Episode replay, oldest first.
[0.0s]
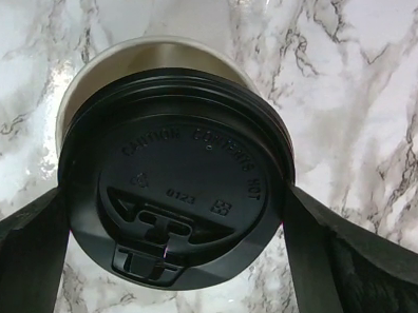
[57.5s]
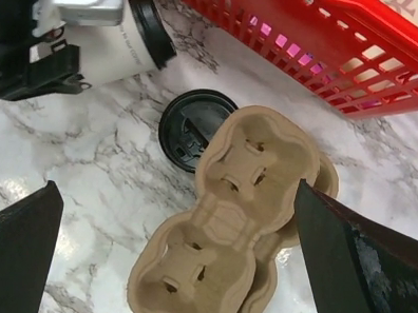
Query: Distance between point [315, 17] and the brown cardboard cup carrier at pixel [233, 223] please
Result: Straight line: 0.184 metres.
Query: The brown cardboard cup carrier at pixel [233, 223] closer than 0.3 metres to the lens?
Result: no
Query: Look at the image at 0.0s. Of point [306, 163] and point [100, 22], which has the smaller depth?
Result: Point [100, 22] is the nearer one.
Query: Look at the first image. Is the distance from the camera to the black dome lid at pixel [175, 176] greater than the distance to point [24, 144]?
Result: no
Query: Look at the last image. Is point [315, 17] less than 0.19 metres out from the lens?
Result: no
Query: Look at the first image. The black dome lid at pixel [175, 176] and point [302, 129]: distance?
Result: Straight line: 0.169 metres.
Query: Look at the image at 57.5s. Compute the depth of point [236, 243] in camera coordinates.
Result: Close to 0.377 metres.
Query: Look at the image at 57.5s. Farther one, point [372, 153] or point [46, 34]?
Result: point [372, 153]
